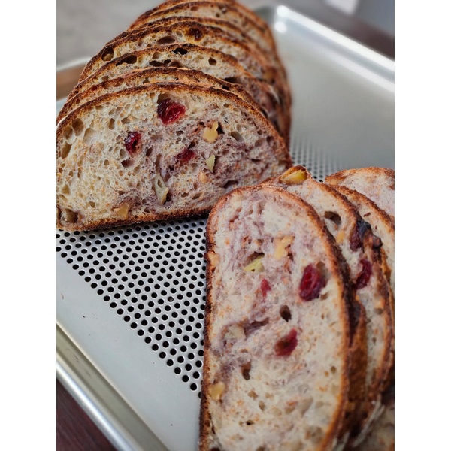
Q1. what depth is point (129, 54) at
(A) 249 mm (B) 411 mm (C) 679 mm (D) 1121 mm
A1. (B)

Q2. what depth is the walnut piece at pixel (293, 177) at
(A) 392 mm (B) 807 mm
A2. (A)

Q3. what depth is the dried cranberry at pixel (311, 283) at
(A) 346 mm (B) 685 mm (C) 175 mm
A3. (A)

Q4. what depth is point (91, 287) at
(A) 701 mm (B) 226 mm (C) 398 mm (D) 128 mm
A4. (C)

